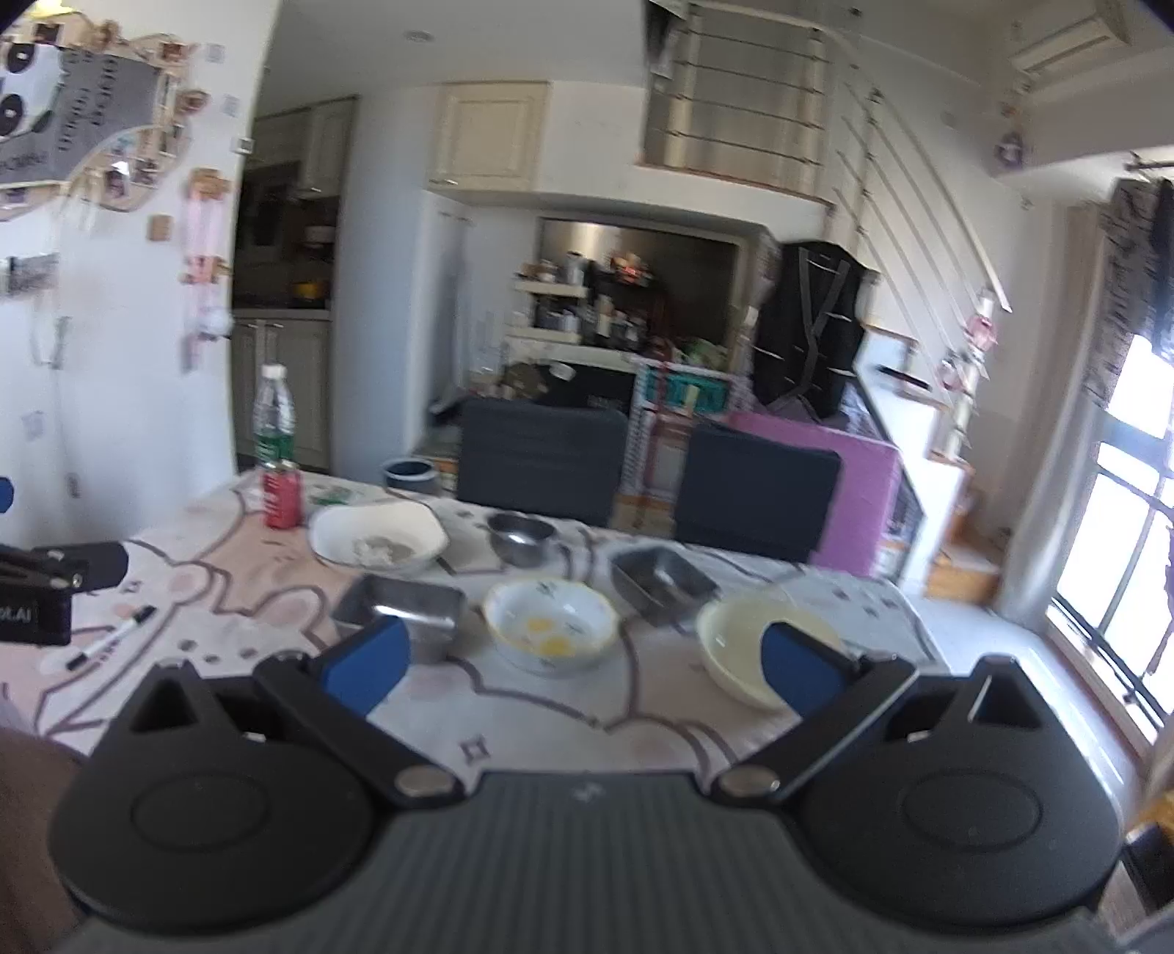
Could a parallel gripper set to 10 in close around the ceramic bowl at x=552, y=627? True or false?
True.
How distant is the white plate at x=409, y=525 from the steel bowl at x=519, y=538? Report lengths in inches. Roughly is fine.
~7 in
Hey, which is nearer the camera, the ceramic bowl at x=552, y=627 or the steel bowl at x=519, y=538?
The nearer one is the ceramic bowl.
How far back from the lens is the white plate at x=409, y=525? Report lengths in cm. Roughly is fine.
Somewhere near 80 cm.
